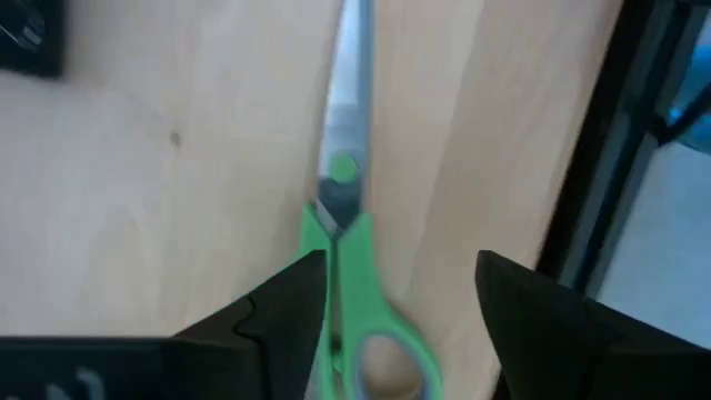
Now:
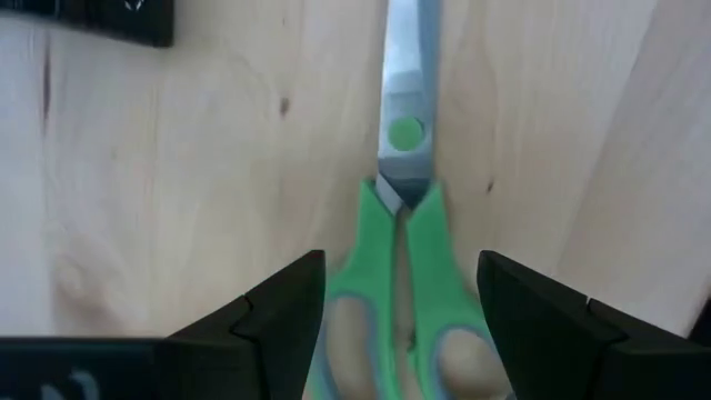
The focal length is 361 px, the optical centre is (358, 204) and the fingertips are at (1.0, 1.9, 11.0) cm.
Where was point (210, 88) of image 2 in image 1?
[100, 118]
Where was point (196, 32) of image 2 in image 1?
[84, 65]
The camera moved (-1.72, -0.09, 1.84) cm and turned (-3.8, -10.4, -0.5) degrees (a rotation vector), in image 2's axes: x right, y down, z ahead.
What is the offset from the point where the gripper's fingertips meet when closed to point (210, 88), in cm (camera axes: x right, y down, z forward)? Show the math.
In image 1: (100, 118)
Lens distortion: small, but the point shifts too little to triangulate reliably
Depth: about 11.5 cm
Right of the camera = (x - centre x) * depth / focal length = (210 - 358) * 11.5 / 361 = -4.7 cm
Down from the camera = (y - centre y) * depth / focal length = (88 - 204) * 11.5 / 361 = -3.7 cm
Offset = (right, down, depth) - fingertips = (-4.7, -3.7, 11.5) - (1.0, 1.9, 11.0) = (-5.7, -5.6, 0.5) cm
Would the fingertips close on that exact spot? no
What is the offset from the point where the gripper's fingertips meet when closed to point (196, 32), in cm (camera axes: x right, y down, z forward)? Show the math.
In image 1: (84, 65)
Lens distortion: small
Corrected for the turn = (84, 65) rotated by (3.8, 10.4, 0.5) degrees = (171, 52)
Parallax in x = 171 - 196 = -25 px
Pixels from centre = 171 - 358 = -187 px
Depth = (focal length * move right - pixels from centre * move ahead) / parallax = (361 * (-1.72) - (-187) * 1.84) / (-25) = (-620.92 - (-344.08)) / (-25) = -276.84 / (-25) = 11.1 cm
Right of the camera = (x - centre x) * depth / focal length = (196 - 358) * 11.1 / 361 = -5.0 cm
Down from the camera = (y - centre y) * depth / focal length = (32 - 204) * 11.1 / 361 = -5.3 cm
Offset = (right, down, depth) - fingertips = (-5.0, -5.3, 11.1) - (1.0, 1.9, 11.0) = (-6.0, -7.2, 0.1) cm
Would the fingertips close on that exact spot? no
